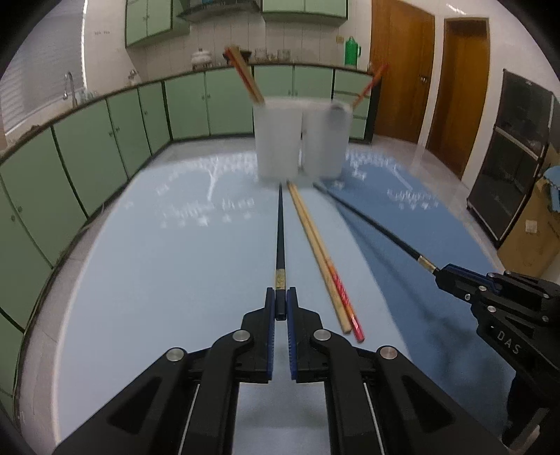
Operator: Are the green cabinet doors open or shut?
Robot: The green cabinet doors are shut.
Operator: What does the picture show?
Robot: A black gripper is over a pale blue tabletop with several thin sticks and white holders on it, in a room with green cabinets.
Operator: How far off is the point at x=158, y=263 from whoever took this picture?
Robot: Approx. 0.211 metres
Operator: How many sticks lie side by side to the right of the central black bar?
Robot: Two sticks.
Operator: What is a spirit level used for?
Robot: It is used to check whether a surface is perfectly horizontal or vertical.
